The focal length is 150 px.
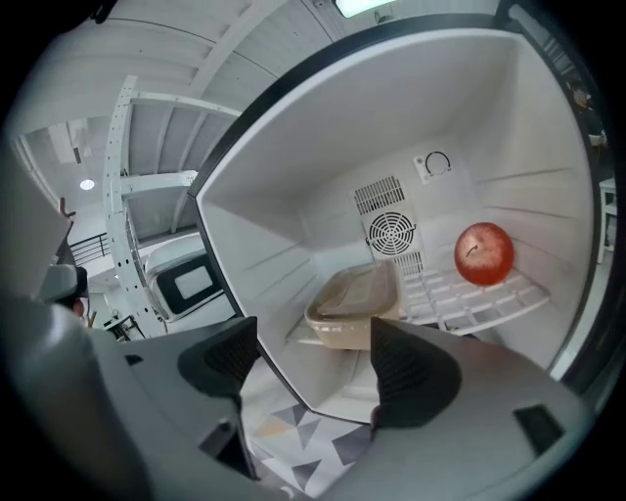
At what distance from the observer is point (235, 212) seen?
194 millimetres

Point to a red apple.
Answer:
(484, 252)

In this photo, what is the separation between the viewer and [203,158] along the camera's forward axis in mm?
771

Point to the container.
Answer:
(353,305)

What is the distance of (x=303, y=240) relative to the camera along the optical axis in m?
0.325

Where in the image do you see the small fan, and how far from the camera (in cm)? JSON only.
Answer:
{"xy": [390, 232], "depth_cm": 25.0}

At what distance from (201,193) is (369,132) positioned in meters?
0.213

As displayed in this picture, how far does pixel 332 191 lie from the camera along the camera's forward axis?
11.20 inches

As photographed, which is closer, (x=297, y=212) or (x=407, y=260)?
(x=407, y=260)

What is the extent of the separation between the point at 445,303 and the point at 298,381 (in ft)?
0.844

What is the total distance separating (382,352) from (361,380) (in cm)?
27.5

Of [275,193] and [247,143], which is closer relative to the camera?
[247,143]

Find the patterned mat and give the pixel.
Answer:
(294, 431)

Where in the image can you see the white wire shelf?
(469, 299)

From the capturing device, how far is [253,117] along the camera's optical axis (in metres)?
0.091

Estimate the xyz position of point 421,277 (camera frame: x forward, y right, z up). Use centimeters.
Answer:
(23.0, 19.6, -5.3)

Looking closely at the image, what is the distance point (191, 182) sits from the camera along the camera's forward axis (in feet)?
1.193

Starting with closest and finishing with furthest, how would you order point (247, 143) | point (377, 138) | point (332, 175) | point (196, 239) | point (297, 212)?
1. point (247, 143)
2. point (377, 138)
3. point (332, 175)
4. point (297, 212)
5. point (196, 239)

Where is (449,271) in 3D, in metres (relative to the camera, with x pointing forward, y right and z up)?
(0.199, 0.234, -0.040)

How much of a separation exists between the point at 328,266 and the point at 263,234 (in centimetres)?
16.9

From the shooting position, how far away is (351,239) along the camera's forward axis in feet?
0.973

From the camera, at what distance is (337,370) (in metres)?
0.277
